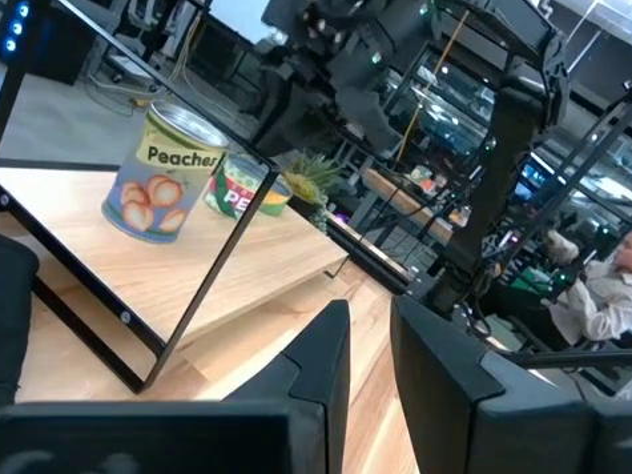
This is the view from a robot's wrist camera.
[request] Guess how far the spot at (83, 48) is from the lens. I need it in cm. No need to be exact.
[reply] 293 cm.
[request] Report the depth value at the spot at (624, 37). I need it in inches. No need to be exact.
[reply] 133 in.
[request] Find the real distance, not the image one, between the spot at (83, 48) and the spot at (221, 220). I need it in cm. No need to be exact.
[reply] 311 cm.
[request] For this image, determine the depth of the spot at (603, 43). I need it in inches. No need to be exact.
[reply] 138 in.
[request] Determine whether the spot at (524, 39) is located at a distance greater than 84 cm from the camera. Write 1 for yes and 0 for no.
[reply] 0
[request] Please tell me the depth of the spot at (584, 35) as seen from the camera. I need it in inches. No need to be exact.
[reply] 139 in.
